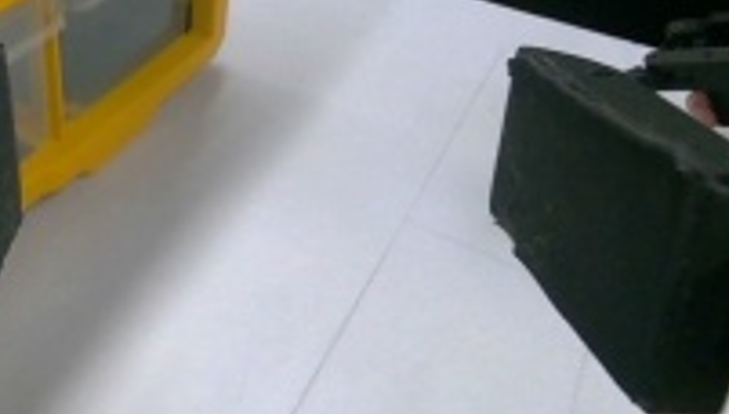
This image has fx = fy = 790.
Can you tell how much farther the camera is from the surface at column 418, row 187 than from the surface at column 542, row 92, in centimeters? Return JSON.
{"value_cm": 31}
How far off is the surface at column 379, row 190 from whoever took this picture, in centimeters? Return JSON.
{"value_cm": 41}
Taking depth into account, what's the distance between the surface at column 701, row 216 and the surface at column 273, row 306, in centimeters? Return JSON.
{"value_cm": 26}
Depth estimate for the surface at column 520, row 150, please. (Unit: centimeters) Return JSON.
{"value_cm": 12}
From where the camera stands, is the surface at column 190, row 386 or the surface at column 701, row 216 closer? Return JSON.
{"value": "surface at column 701, row 216"}
the depth at the surface at column 273, row 306, in centimeters? Return JSON.
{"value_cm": 34}
Distance, the surface at column 520, row 150 to the surface at column 418, row 187, in centimeters? Return JSON.
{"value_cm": 30}
